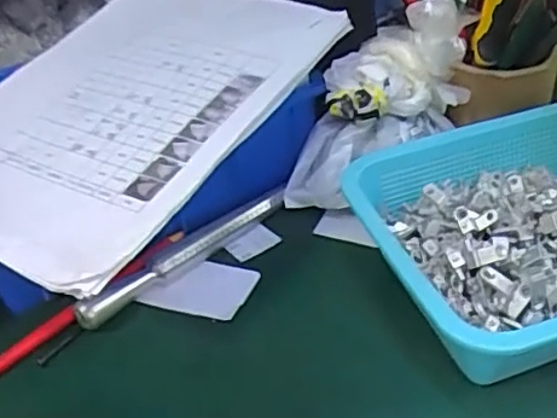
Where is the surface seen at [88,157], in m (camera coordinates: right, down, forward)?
(-0.128, -0.034, 0.486)

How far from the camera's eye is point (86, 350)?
0.469 metres

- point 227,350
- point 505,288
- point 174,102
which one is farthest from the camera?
point 174,102

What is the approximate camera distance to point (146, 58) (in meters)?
0.561

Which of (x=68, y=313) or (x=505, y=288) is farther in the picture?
(x=68, y=313)

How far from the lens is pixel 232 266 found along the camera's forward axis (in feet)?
1.707

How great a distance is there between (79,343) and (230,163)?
0.538 ft

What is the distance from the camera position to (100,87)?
1.792 ft

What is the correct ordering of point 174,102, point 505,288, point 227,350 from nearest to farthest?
point 505,288
point 227,350
point 174,102

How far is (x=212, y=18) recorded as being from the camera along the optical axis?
60.7cm

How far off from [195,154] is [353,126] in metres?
0.139

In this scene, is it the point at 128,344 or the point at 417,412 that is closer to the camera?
the point at 417,412

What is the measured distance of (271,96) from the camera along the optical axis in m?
0.466

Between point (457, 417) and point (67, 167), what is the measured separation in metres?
0.303

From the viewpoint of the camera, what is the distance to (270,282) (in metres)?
0.508

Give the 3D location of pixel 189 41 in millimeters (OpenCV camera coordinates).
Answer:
(-70, -132, 562)

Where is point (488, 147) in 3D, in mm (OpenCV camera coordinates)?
(156, -45, 500)

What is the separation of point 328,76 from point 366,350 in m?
0.219

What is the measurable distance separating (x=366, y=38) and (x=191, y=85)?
0.142 meters

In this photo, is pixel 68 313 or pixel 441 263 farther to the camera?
pixel 68 313

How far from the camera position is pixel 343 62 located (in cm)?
54.4

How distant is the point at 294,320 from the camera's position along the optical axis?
47.5cm

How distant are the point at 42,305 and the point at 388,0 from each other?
1.375 ft
